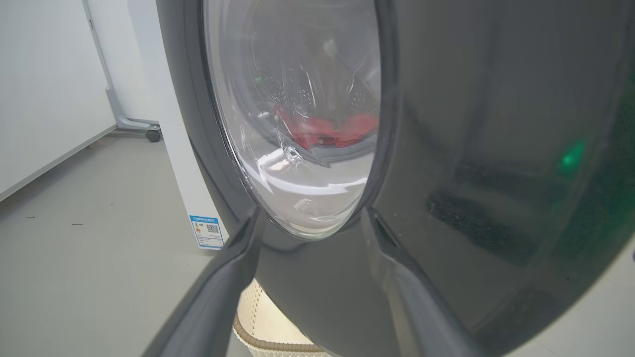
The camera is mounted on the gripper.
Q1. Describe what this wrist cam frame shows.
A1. A two-fingered gripper is close to the dark round door of a front-loading washer or dryer, with something red visible through the glass, a pale basket below and a grey floor to the left.

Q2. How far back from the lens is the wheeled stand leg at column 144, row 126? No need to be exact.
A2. 1067 mm

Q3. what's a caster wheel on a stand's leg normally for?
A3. Rolling the stand around

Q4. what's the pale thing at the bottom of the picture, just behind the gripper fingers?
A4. It's a cream-coloured basket or bin with a tan trimmed rim, only partly in view.

